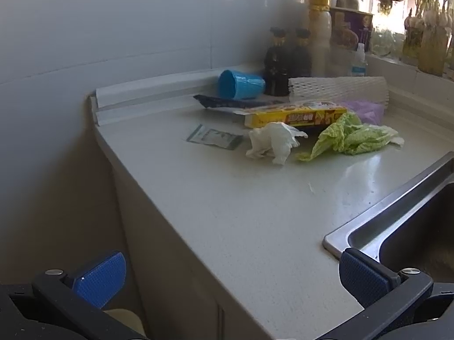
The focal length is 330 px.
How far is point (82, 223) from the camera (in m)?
0.618
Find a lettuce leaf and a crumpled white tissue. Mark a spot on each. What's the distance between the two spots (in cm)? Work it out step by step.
Lettuce leaf: pixel (349, 136), depth ≈ 46.9 cm
Crumpled white tissue: pixel (274, 142), depth ≈ 42.7 cm
Offset in the image plane ≈ 11.9 cm
Depth offset = 46.9 - 42.7 = 4.2 cm
Distance = √(offset in the image plane² + depth offset²) = √(11.9² + 4.2²) = 12.6 cm
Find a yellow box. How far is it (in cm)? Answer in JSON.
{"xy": [296, 117], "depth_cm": 45.1}
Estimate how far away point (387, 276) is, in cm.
9.0
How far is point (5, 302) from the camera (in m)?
0.062
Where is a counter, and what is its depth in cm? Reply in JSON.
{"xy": [245, 213], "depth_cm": 35.0}
